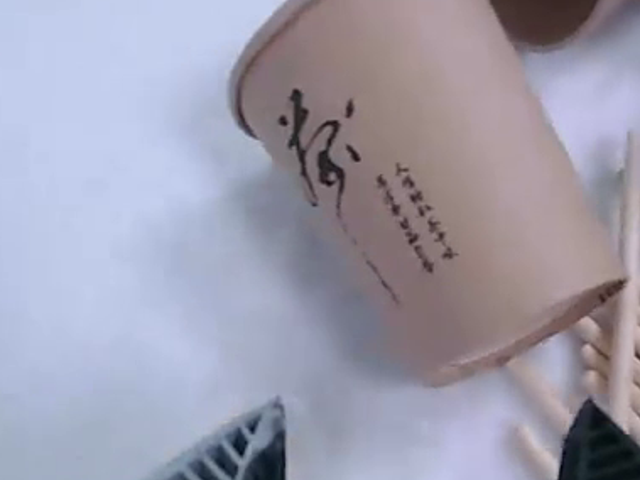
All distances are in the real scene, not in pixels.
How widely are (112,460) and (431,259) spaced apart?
91 millimetres

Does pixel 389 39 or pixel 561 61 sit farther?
pixel 561 61

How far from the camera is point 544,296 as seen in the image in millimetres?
141

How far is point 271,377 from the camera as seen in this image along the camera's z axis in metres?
0.186

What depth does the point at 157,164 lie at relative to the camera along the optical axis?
21.5 centimetres

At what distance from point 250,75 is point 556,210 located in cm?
7.0

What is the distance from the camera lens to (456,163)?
0.148 meters

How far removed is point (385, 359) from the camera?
0.613ft

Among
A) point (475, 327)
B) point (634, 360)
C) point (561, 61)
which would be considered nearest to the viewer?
point (475, 327)

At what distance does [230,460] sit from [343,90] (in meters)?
0.077

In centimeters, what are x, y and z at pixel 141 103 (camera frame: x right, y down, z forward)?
(-5.2, -3.9, 22.5)

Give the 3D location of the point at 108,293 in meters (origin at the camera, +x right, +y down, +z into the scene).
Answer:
(-0.055, 0.014, 0.198)

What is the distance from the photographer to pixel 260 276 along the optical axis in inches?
7.80

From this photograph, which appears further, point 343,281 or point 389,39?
point 343,281

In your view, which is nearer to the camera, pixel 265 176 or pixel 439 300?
pixel 439 300

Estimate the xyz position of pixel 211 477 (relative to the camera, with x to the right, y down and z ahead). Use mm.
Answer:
(-15, 34, 108)

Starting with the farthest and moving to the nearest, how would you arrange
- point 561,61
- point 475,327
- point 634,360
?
point 561,61 → point 634,360 → point 475,327

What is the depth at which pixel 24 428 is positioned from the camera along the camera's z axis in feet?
0.603

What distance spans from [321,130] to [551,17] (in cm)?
10.0

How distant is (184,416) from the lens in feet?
0.600

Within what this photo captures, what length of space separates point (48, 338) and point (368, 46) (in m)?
0.109

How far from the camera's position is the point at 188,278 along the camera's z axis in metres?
0.199
